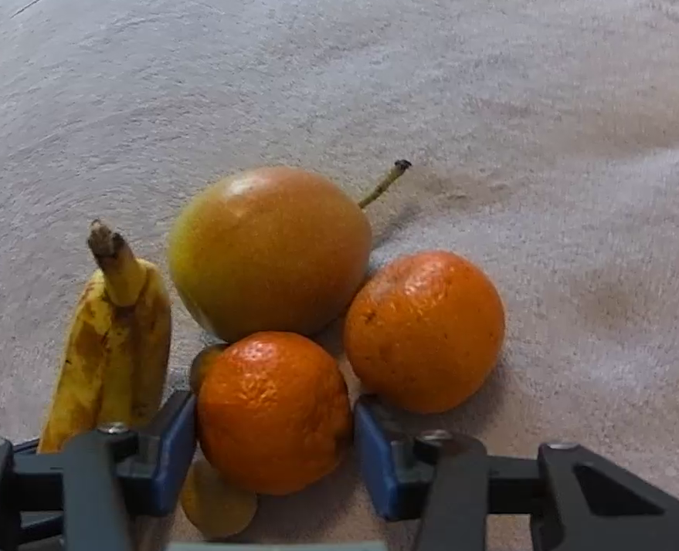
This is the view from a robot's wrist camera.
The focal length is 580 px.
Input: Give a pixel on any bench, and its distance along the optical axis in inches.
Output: not found
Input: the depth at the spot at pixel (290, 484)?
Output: 5.3 in
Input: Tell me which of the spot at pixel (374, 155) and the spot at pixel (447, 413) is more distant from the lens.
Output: the spot at pixel (374, 155)
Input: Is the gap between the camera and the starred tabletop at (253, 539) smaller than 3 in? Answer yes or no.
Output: starred tabletop not found
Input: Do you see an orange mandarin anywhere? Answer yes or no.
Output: yes
